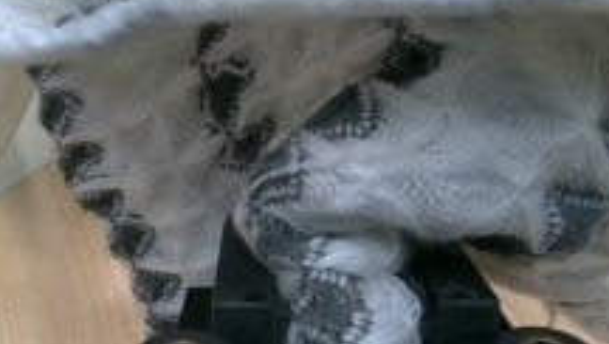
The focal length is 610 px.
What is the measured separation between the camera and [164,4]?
6.4 cm

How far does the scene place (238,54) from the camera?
0.248 ft

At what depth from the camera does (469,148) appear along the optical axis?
0.232 feet

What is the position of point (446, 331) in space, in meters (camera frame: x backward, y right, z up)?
(-0.074, 0.017, -0.019)

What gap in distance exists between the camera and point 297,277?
7.4cm

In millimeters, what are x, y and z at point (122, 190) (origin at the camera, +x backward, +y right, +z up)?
(-87, -26, -3)

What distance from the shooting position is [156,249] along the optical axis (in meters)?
0.09

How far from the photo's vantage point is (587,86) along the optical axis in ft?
0.23

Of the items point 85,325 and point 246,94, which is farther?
point 85,325

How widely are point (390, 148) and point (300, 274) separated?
0.060ft

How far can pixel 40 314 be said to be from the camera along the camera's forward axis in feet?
0.55

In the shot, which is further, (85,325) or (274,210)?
(85,325)

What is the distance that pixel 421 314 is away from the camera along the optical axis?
0.07 metres

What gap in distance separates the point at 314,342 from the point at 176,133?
1.30 inches

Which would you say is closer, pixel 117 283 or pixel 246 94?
pixel 246 94

